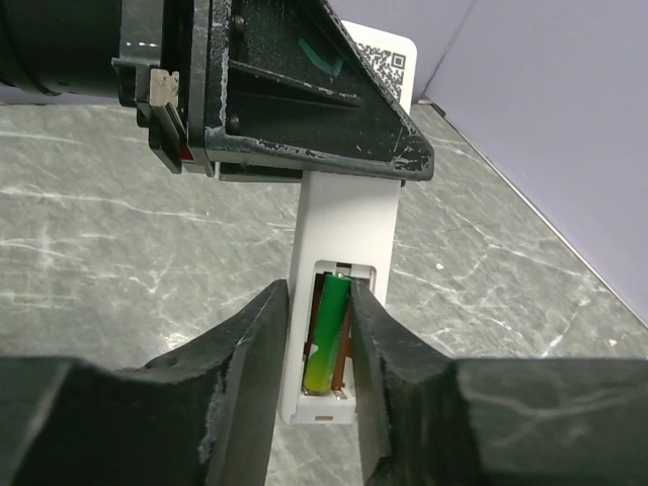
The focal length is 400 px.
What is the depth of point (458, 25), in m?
0.722
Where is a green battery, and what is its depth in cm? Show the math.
Pixel: (320, 365)
Edges: (314, 394), (340, 275)
Size in pixels = √((340 − 314)² + (394 − 275)²) = 122 px
Real size ≈ 4.5 cm
Distance from the camera = focal length × real size / size in pixels = 400 × 4.5 / 122 = 14.8 cm
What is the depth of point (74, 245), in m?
0.338
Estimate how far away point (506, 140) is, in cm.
70.5
